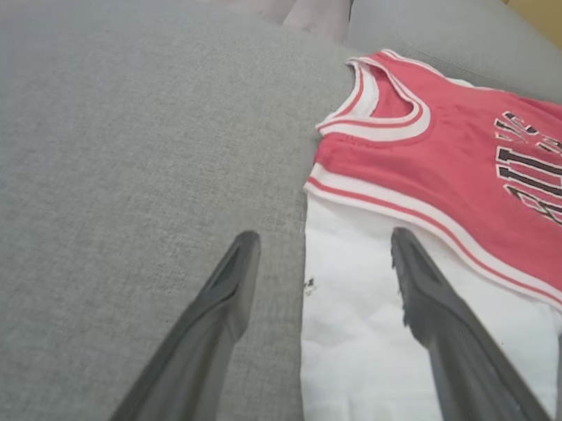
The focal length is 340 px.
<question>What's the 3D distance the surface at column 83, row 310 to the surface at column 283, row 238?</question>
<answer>8.5 centimeters.</answer>
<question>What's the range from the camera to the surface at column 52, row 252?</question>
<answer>14.6 centimeters.</answer>
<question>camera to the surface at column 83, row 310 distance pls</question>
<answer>13.4 centimeters.</answer>
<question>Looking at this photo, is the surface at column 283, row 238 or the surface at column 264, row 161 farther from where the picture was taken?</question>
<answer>The surface at column 264, row 161.</answer>
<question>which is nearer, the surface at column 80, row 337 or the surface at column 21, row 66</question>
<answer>The surface at column 80, row 337.</answer>
